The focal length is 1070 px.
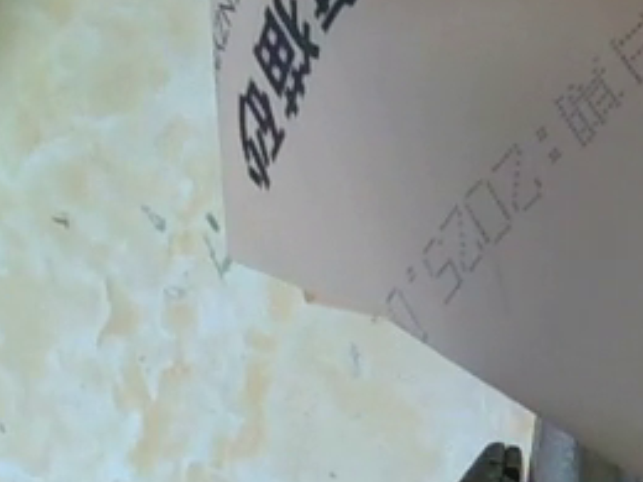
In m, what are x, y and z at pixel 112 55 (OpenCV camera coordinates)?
(-0.062, -0.057, 0.369)

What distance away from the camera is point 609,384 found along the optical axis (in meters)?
0.087

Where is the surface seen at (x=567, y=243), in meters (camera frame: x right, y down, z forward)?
(0.020, 0.000, 0.088)

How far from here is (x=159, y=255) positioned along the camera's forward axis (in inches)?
15.02

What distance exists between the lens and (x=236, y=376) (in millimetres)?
379

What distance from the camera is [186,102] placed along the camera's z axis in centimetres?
36.0

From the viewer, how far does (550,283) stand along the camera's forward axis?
0.293 ft

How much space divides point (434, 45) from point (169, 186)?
0.280m

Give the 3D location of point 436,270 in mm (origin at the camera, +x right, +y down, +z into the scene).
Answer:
(11, 3, 101)

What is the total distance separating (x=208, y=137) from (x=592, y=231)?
280mm

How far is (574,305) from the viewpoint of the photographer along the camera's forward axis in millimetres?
88

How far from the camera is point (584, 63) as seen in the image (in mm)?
86

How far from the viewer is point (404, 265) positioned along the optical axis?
0.105 m

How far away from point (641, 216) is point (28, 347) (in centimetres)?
36.6

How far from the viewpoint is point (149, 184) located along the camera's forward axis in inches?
14.78
